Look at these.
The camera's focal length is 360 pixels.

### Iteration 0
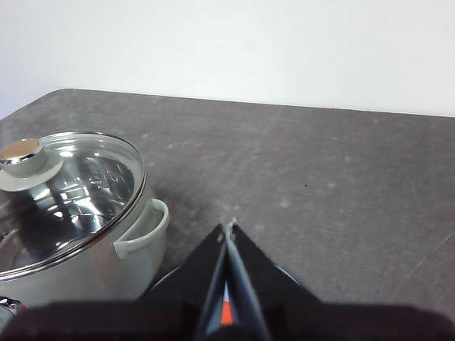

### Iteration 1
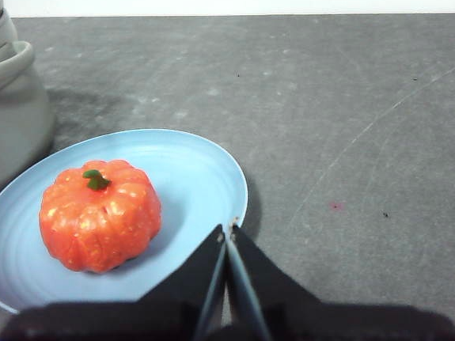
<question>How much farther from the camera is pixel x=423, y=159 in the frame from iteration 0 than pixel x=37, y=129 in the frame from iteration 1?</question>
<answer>282 mm.</answer>
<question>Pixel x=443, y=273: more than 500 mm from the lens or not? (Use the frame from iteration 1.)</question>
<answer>No.</answer>
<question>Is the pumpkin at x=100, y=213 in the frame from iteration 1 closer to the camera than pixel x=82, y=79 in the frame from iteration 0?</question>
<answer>Yes.</answer>
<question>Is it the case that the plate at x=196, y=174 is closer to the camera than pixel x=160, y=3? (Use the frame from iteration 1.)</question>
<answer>Yes.</answer>
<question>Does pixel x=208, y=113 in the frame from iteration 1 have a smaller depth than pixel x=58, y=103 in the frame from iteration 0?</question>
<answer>Yes.</answer>
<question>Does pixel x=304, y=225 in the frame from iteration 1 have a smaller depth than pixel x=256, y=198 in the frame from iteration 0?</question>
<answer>Yes.</answer>
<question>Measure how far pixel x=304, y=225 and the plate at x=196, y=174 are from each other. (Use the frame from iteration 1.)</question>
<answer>Approximately 106 mm.</answer>
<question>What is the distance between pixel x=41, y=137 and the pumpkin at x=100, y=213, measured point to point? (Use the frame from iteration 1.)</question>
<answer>Approximately 157 mm.</answer>
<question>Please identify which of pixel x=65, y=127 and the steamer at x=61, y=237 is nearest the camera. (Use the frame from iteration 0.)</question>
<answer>The steamer at x=61, y=237.</answer>
